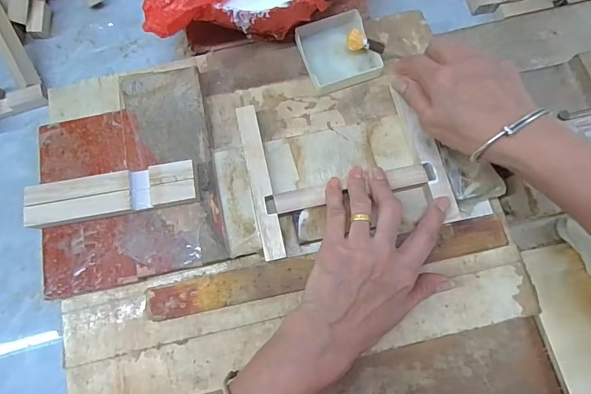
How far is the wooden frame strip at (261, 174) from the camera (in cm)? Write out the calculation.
Endpoints: (242, 106), (276, 260)
Real size: about 14.5 cm
Size in the image = sqrt((276 - 242)^2 + (260 - 106)^2) = 158 px
Focal length: about 380 px
Distance = focal length * real size / size in the image = 380 * 14.5 / 158 = 34.9 cm
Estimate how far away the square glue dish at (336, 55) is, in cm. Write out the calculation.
Endpoints: (311, 80), (380, 55)
Real size: about 7.7 cm
Size in the image = sqrt((380 - 311)^2 + (80 - 55)^2) = 73 px
Distance = focal length * real size / size in the image = 380 * 7.7 / 73 = 40.1 cm
